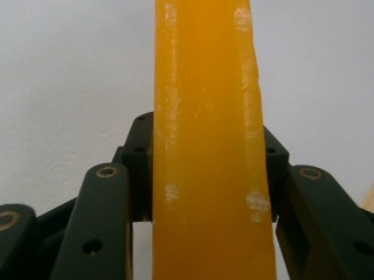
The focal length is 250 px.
the orange bar located at (208,117) further than 3 cm from cam

Yep.

Estimate the camera's range to point (128,85). Report lengths in cm. No need to be exact. Digits only.

18

between point (345,103) and point (210,213) which is further from camera

point (345,103)

How far does the camera sit from point (84,72) in cm? No need to be exact. Digits only.

17

How far does the camera sit from point (8,28) in cm? No need to be exact. Digits only.

18

how far is it point (210,213) to the orange bar located at (208,117)
Report lengths in cm. No need to be exact. Digits only.

3

What's the range from the camera to point (34,28) in cm? No need to be exact. Digits only.

18

